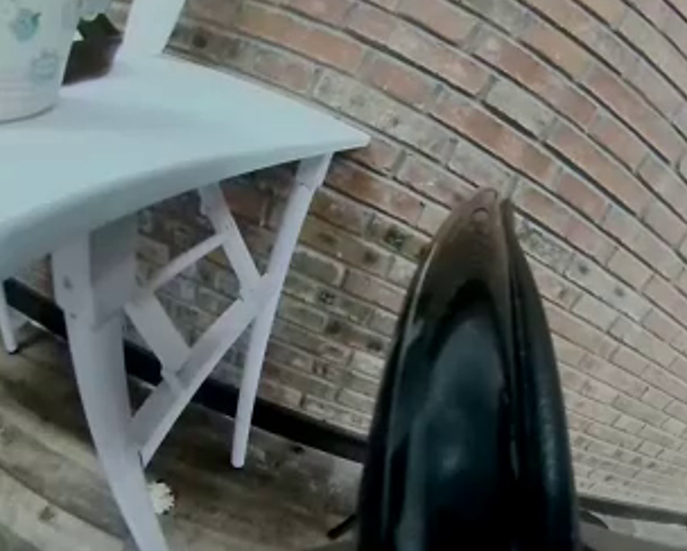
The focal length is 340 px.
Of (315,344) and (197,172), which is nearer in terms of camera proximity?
(197,172)

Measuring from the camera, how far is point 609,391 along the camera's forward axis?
2.062 feet

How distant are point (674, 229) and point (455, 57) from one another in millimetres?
518

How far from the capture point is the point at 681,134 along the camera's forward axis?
410 mm

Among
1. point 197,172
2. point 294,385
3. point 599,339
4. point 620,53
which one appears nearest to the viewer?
point 197,172

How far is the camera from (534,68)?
1.529 feet

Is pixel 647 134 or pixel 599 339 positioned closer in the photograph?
pixel 647 134

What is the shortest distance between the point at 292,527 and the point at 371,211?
0.682 meters

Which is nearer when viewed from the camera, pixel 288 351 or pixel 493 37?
pixel 493 37

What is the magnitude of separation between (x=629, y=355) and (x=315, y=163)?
2.485 feet

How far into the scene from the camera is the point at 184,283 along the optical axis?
2.549ft

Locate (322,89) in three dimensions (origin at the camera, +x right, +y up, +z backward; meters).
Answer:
(-0.049, 0.299, -0.568)

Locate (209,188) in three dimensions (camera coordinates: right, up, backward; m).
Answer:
(-0.159, 0.103, -0.431)

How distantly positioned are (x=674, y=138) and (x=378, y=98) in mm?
521

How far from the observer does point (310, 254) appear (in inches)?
26.75

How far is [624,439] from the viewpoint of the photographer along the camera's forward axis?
668 mm

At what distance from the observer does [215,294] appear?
2.523 feet

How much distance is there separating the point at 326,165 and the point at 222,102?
0.174m

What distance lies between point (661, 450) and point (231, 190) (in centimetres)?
134.8

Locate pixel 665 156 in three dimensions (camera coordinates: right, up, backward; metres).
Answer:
(0.536, 0.257, -0.433)

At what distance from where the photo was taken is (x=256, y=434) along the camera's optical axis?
870 mm

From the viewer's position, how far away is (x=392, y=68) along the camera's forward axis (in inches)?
20.82

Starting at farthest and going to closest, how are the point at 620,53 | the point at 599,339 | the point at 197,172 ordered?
1. the point at 599,339
2. the point at 620,53
3. the point at 197,172
